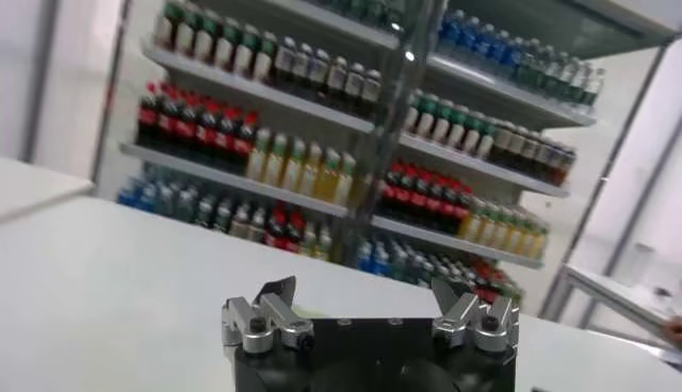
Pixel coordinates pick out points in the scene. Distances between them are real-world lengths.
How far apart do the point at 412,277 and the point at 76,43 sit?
6.871 feet

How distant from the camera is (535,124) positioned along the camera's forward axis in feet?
5.977

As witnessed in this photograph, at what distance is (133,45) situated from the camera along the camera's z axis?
3.987ft

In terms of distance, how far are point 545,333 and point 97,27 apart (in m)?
2.347

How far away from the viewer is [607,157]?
151.5 cm

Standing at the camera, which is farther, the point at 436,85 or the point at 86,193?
the point at 436,85

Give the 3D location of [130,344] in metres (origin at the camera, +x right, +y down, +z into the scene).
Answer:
(-0.185, 0.125, 0.306)

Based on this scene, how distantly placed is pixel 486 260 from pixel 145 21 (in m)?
1.855

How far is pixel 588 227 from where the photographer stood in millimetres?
2437

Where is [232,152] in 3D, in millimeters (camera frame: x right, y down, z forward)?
(-425, -192, 1380)

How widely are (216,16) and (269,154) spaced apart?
546mm

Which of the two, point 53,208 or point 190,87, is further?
point 190,87

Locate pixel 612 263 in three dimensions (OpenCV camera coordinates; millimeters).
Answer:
(1934, 441, 2483)

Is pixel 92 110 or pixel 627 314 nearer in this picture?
pixel 627 314

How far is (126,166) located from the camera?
4.675 feet

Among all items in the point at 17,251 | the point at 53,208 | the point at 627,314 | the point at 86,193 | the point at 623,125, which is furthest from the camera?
the point at 623,125

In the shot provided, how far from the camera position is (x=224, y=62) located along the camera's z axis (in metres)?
1.327

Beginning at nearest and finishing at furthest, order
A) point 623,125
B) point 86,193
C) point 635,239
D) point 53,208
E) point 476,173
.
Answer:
point 53,208 < point 86,193 < point 623,125 < point 476,173 < point 635,239

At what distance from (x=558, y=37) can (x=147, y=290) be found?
76.65 inches

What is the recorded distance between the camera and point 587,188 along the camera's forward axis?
1566 millimetres

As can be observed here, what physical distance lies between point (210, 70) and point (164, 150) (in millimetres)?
349

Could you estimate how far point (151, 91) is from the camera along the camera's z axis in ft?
4.285

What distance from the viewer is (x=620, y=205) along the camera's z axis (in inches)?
94.88
